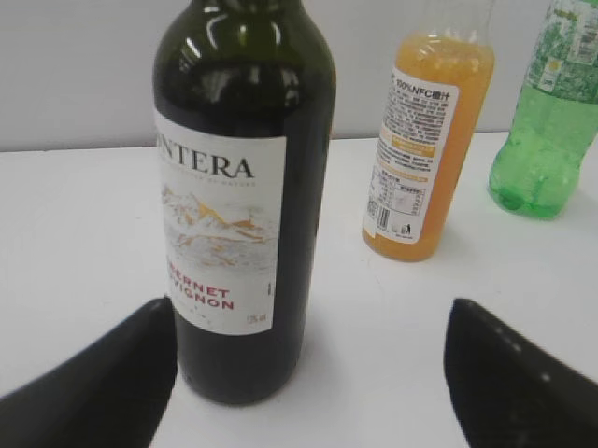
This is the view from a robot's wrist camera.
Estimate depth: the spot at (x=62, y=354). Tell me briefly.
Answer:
Looks like 23 centimeters.
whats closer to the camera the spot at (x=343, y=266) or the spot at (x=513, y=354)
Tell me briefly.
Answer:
The spot at (x=513, y=354).
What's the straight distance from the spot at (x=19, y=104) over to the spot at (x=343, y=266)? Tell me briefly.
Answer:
About 30 centimeters apart.
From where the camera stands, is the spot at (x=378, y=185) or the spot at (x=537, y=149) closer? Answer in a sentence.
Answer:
I'd say the spot at (x=378, y=185).
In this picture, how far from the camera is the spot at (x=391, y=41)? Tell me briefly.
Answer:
Depth: 44 centimeters.
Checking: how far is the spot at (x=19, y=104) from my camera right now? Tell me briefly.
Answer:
Roughly 38 centimeters.
